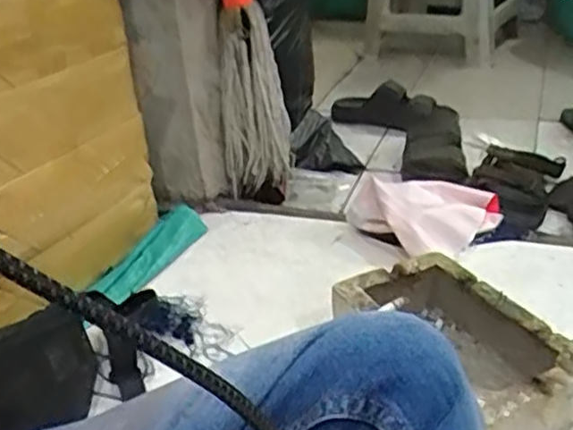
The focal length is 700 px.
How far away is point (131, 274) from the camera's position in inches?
33.49

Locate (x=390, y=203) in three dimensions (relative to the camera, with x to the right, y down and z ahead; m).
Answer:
(0.129, -0.014, 0.867)

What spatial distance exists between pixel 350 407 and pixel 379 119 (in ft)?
4.020

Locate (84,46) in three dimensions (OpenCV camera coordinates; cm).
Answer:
(-22.5, -18.8, 77.3)

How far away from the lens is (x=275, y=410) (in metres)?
0.316

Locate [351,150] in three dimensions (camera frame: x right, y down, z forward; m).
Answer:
(0.126, -0.124, 1.345)

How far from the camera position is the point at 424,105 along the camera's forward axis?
4.564ft

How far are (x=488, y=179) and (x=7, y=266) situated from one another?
108.6 centimetres

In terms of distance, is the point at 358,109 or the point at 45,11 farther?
the point at 358,109

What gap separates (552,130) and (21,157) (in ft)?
3.814

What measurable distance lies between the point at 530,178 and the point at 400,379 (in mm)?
898

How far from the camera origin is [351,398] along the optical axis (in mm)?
310

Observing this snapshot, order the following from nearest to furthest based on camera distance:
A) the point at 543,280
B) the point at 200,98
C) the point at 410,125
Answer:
the point at 543,280 < the point at 200,98 < the point at 410,125

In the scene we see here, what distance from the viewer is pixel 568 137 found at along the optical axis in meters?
1.342

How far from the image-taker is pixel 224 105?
3.282ft

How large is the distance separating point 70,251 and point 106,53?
0.234 meters

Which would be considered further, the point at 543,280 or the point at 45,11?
the point at 543,280

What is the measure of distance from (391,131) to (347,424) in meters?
1.126

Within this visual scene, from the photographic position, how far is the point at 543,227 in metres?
1.049

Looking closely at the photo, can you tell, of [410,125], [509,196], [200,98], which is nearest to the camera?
[200,98]

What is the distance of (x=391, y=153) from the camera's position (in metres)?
1.315

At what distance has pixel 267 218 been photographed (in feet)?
3.181

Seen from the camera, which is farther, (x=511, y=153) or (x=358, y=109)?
(x=358, y=109)
